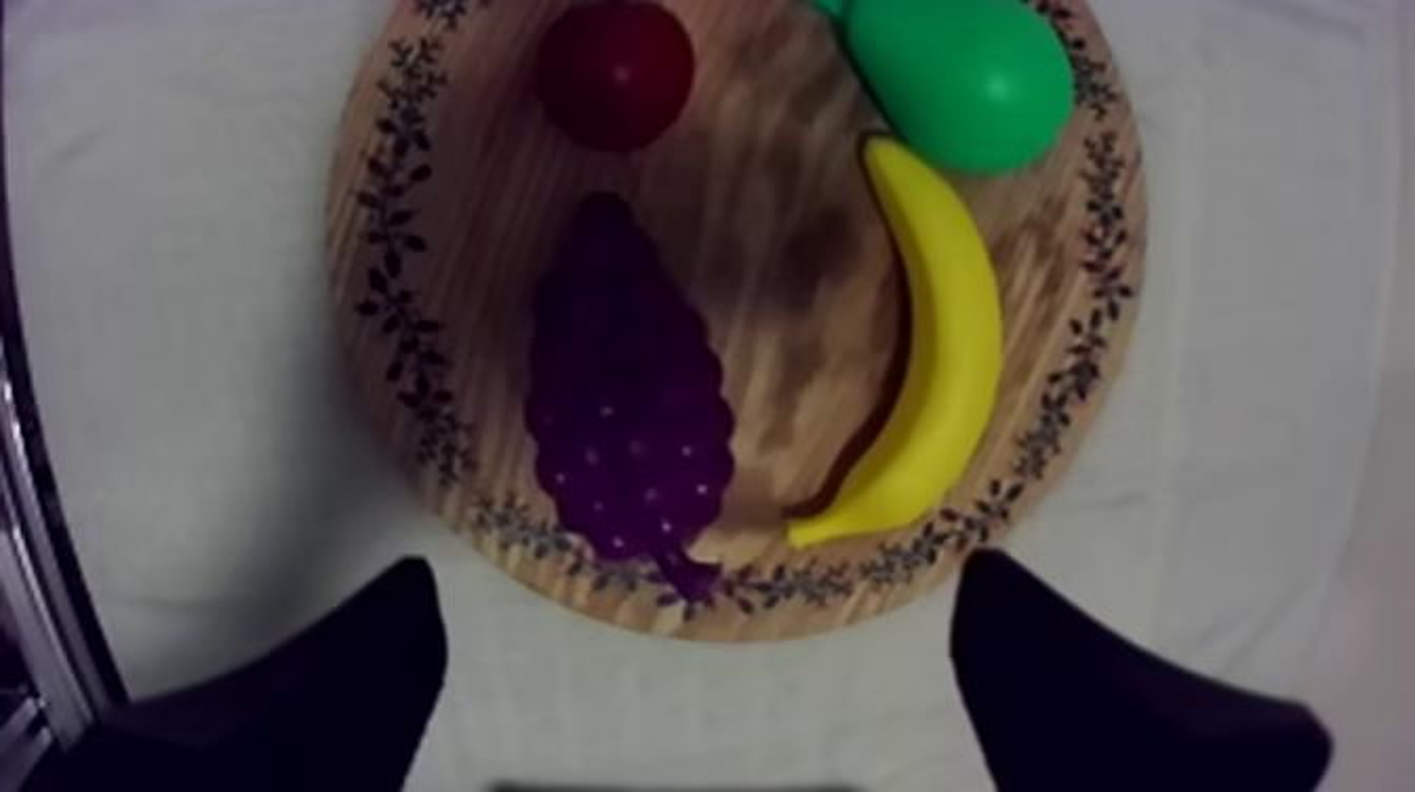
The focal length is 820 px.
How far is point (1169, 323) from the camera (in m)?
0.31
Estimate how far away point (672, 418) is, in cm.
23.5
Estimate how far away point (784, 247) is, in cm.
26.7
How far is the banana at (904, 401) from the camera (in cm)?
28.2
